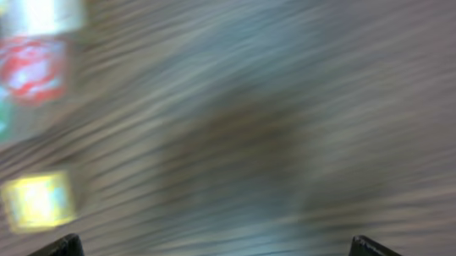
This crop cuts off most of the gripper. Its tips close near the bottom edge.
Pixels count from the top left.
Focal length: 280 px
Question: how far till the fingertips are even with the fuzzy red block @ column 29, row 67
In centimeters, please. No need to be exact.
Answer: Along the gripper's pointing direction, the fuzzy red block @ column 29, row 67 lies ahead of the fingertips by 7 centimeters.

